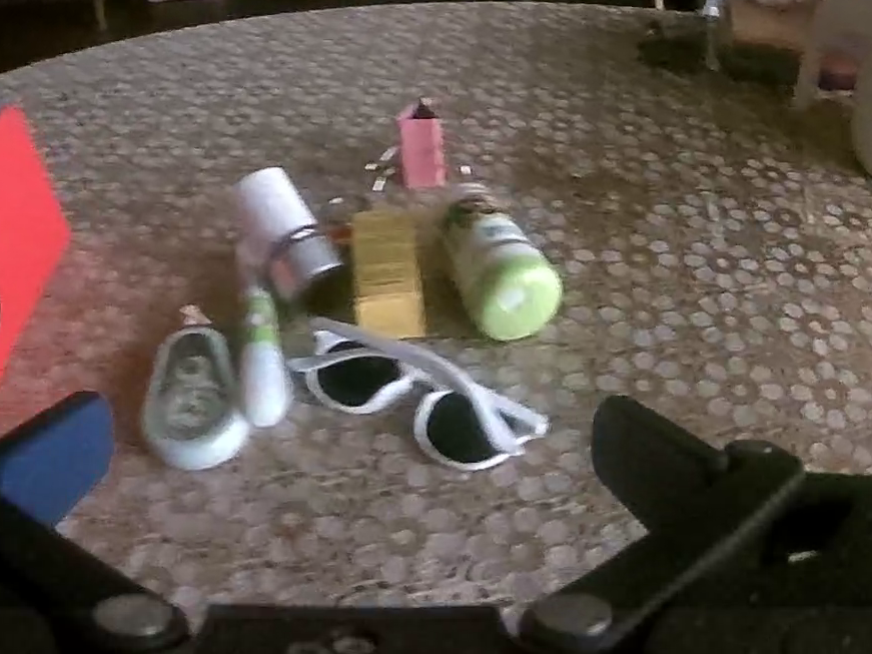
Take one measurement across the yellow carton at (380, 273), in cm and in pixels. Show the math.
Physical size: about 3.5 cm
Edge pixels: (352, 275), (422, 271)
Size in the image = sqrt((422 - 352)^2 + (275 - 271)^2) = 70 px
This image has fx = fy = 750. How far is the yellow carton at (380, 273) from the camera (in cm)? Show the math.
Distance from the camera = focal length * physical size / size in the image = 750 * 3.5 / 70 = 37.5 cm
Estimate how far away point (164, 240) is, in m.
0.467
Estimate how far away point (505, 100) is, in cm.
54.8
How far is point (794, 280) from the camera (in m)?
0.365
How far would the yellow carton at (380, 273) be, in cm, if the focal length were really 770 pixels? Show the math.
Distance from the camera = focal length * physical size / size in the image = 770 * 3.5 / 70 = 38.5 cm
